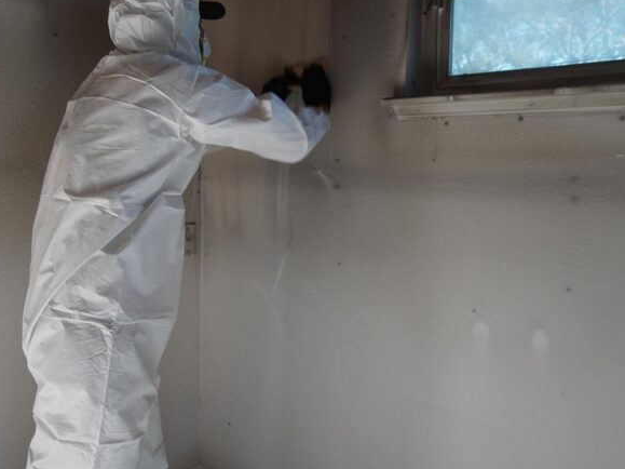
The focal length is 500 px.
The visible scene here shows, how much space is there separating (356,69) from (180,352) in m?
1.21

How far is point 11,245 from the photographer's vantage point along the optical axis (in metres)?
1.39

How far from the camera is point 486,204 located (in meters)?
1.30

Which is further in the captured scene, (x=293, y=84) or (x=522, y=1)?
(x=293, y=84)

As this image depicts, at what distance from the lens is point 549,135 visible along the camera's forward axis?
120 centimetres

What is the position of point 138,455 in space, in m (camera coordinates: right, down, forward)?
(-0.45, 0.56, 1.30)

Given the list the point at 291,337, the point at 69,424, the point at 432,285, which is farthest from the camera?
the point at 291,337

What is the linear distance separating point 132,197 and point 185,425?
1170 millimetres

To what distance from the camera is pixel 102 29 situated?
1511mm

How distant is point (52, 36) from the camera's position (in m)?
1.39

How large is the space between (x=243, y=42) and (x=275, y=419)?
1.30 meters

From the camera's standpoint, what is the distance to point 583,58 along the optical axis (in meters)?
1.21

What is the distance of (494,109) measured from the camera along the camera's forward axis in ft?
4.03

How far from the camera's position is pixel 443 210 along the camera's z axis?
1.36 meters

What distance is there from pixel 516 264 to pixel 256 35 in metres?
1.06

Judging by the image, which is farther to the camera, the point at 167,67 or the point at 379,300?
the point at 379,300

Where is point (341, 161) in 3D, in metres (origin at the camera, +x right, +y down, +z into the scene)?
(0.08, -0.22, 1.51)

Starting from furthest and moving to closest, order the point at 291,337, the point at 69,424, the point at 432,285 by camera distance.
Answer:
1. the point at 291,337
2. the point at 432,285
3. the point at 69,424

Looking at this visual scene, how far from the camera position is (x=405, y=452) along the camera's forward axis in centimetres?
151

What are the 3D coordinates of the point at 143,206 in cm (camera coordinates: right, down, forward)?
(-42, -7, 120)

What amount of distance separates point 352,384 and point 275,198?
2.03 ft

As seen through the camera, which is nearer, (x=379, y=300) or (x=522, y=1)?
(x=522, y=1)

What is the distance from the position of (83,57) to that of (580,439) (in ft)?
5.48
